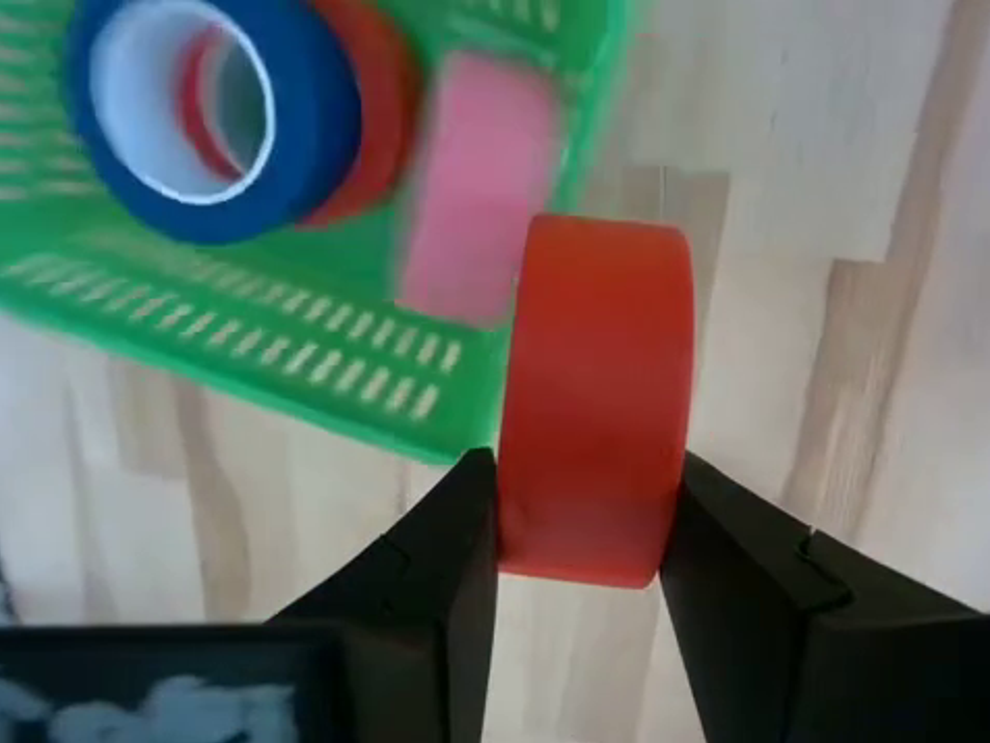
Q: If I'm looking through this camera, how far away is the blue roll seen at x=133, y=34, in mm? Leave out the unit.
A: 156
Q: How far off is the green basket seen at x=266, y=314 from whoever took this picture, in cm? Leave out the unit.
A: 20.9
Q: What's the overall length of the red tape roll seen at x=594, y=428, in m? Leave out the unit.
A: 0.052
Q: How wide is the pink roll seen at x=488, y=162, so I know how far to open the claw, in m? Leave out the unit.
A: 0.030
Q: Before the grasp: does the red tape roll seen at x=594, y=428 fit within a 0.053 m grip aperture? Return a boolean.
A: true
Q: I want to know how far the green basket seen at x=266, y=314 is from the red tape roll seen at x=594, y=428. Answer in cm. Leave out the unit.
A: 15.2
